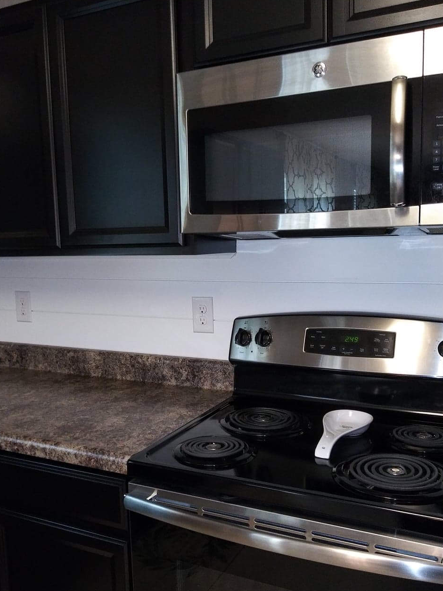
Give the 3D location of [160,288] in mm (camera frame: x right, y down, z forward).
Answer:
(-203, -23, 1917)

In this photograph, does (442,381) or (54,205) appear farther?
(54,205)

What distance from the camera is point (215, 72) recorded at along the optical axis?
1421 mm

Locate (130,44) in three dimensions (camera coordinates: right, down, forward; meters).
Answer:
(-0.24, -0.67, 1.56)

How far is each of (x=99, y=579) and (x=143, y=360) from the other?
74 centimetres

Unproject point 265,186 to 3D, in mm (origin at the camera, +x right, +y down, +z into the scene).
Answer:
(104, -258, 1378)

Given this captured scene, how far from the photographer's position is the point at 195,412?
5.16 feet

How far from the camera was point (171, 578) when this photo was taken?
1.22 metres

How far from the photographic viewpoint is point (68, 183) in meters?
1.70

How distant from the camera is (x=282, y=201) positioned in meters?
1.36

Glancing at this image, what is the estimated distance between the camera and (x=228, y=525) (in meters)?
1.12

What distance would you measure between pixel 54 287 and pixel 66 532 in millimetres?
985

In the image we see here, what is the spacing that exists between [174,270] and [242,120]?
0.63m

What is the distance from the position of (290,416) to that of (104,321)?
0.84m

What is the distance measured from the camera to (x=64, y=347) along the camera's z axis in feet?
6.91

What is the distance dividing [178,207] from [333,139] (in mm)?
444

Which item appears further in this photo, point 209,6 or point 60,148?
point 60,148

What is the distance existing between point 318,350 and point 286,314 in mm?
142

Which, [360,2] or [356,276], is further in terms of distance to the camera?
[356,276]

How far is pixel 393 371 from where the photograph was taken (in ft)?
4.90

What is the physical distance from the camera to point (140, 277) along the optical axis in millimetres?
1950
